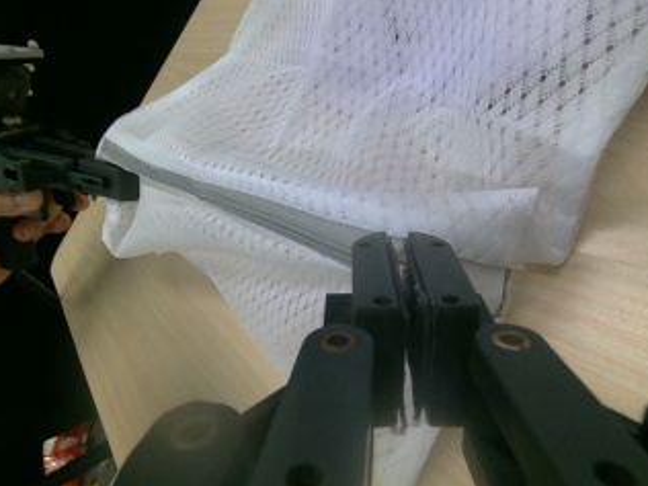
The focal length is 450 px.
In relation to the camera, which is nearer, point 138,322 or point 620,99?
point 620,99

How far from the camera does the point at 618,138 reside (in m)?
0.144

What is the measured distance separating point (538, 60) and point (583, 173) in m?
0.043

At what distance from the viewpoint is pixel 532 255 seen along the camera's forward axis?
0.464 ft

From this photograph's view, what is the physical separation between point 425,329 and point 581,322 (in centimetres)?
8.6

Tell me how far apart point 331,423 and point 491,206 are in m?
0.096

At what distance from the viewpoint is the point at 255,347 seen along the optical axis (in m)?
0.238

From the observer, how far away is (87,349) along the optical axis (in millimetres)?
377

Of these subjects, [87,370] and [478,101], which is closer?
[478,101]

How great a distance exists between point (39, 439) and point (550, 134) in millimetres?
1983

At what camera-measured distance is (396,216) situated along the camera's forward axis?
13.6 cm

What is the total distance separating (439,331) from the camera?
0.074 m

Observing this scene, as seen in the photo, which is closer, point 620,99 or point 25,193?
point 620,99

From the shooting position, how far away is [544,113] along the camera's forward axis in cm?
14.7

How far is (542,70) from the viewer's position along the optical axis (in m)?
0.147

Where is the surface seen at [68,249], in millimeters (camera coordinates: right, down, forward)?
(-276, 7, 503)

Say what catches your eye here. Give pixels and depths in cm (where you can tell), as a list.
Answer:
- bag (417, 111)
- zipper (263, 218): 18.6 cm

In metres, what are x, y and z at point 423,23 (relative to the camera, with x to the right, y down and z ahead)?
(0.042, -0.093, 0.185)
